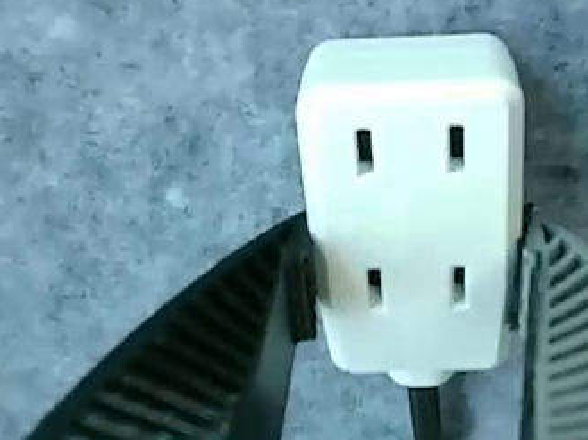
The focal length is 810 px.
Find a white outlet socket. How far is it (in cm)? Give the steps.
Location: (410, 169)
Endpoints: (308, 216), (522, 207)
Size in pixels = √((522 − 308)² + (216 − 207)²) = 214 px
True size ≈ 2.9 cm
Depth = focal length × true size / size in pixels = 810 × 2.9 / 214 = 11.0 cm
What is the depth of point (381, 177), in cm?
10.7
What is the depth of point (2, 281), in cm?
14.2
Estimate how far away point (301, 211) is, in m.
0.121
